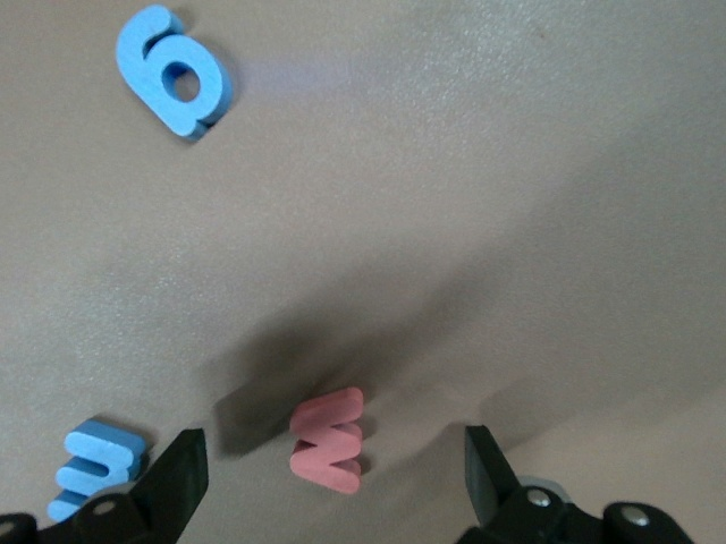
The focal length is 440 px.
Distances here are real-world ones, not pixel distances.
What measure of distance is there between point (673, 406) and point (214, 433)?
15.7cm

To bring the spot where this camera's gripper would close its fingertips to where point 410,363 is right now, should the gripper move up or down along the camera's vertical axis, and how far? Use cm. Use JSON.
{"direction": "up", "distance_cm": 3.0}

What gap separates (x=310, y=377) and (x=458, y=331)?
5.2cm

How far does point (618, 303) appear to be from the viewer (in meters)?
0.14

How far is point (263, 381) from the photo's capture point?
14.9cm

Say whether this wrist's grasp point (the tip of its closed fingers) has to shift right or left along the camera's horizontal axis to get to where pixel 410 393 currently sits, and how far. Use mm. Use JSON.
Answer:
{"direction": "right", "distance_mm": 26}

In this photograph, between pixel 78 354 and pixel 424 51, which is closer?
pixel 424 51

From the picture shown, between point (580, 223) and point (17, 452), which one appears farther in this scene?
point (17, 452)

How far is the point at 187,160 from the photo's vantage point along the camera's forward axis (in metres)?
0.14

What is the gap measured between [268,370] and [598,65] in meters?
0.14

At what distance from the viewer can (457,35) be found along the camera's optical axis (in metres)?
0.13

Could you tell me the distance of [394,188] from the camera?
0.14 m

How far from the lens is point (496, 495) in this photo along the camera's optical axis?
0.373ft

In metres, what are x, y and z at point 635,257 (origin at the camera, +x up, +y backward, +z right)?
(0.005, -0.138, 0.085)

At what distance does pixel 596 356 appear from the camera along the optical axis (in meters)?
0.14

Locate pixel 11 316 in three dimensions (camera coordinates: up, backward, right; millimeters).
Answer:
(-14, -147, -119)

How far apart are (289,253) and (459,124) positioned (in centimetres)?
6.6

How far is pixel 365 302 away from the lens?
0.468 ft

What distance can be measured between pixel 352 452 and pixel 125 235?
0.10 metres

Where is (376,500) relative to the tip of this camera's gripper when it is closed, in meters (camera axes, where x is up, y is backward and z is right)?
(-0.021, 0.007, 0.014)

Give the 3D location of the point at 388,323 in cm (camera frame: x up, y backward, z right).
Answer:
(-1.6, -14.4, 0.7)

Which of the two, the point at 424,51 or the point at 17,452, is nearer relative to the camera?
the point at 424,51

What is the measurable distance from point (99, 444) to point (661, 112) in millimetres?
208

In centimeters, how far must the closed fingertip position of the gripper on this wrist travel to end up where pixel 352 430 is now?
1.9

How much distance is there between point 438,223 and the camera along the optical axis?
13.7cm
